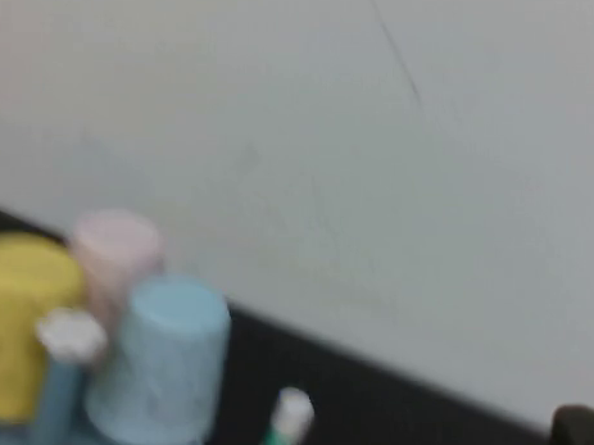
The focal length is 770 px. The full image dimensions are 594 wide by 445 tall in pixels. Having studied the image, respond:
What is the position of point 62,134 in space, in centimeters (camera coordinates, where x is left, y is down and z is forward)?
(17.3, -6.5, 57.3)

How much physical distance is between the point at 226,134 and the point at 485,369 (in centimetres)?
25.5

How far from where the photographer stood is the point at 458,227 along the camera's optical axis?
528mm

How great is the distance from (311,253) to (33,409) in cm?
25.4

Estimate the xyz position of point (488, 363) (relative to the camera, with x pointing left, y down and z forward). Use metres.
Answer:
(-0.140, 0.103, 0.566)

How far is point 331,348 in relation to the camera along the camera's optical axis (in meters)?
0.58

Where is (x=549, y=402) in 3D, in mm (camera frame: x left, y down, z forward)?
(-184, 131, 566)

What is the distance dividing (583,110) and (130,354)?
0.31m

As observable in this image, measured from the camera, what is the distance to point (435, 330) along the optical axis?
565 millimetres

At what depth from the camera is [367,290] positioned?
0.56 m

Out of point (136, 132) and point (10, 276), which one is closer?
point (10, 276)

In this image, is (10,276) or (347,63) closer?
(10,276)

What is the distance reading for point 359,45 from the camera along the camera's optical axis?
49.7 centimetres

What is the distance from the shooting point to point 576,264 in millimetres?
519

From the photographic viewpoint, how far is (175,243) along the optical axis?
0.59 meters

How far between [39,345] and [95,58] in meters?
0.26

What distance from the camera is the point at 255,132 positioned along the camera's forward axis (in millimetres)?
537

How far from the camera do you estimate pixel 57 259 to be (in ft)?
1.21

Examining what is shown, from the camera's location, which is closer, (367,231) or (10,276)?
(10,276)

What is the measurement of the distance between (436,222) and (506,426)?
6.37 inches

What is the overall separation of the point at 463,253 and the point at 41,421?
0.30m
